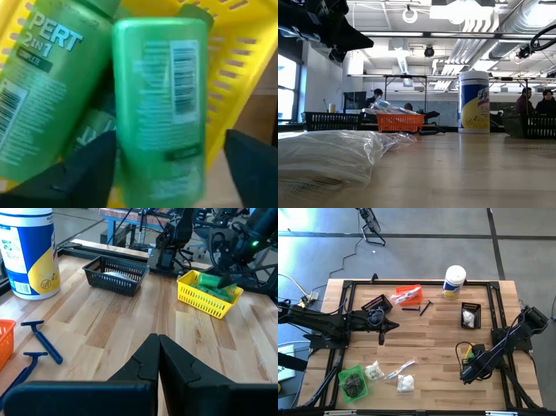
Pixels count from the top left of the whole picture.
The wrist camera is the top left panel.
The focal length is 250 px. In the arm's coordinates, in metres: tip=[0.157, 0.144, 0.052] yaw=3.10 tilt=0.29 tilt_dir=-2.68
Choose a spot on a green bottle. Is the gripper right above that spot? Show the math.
Green bottle: at (158, 111)
Where the gripper would land: (175, 137)
Error right in the image ~ -0.011 m
Error up in the image ~ 0.016 m
Image right, in the arm's axes = (cos(yaw), sin(yaw)) = (cos(3.10), sin(3.10)) = (-0.999, 0.042)
Image up, in the arm's axes = (-sin(yaw), cos(yaw)) = (-0.042, -0.999)
Move = error right * image right + error up * image up = -0.011 * (-0.999, 0.042) + 0.016 * (-0.042, -0.999) = (0.010, -0.016) m
Target = tip + move = (0.157, 0.144) + (0.010, -0.016) = (0.167, 0.128) m
Distance to move = sqrt(0.010**2 + (-0.016)**2) = 0.019 m
Lined up (within 0.02 m)? 0.019 < 0.02, so yes
